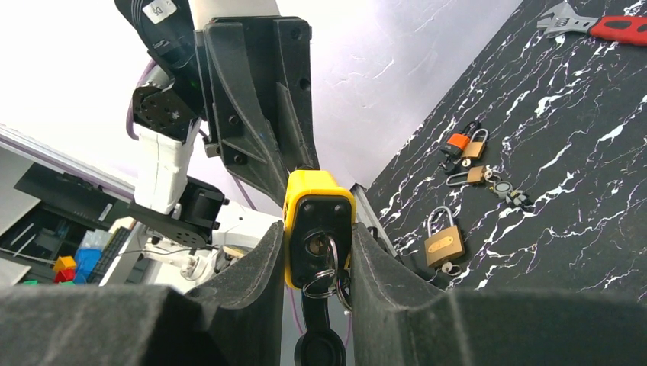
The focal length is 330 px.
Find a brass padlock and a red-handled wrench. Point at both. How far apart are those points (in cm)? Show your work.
Brass padlock: pixel (443, 244), depth: about 53.4 cm
Red-handled wrench: pixel (623, 28), depth: about 46.6 cm
Gap in the image plane: about 39.4 cm
Depth gap = 53.4 - 46.6 = 6.8 cm
Distance = sqrt(gap in the image plane^2 + depth gap^2) = sqrt(39.4^2 + 6.8^2) = 40.0 cm
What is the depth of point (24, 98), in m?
0.65
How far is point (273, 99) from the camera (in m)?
0.22
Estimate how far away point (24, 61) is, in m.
0.61
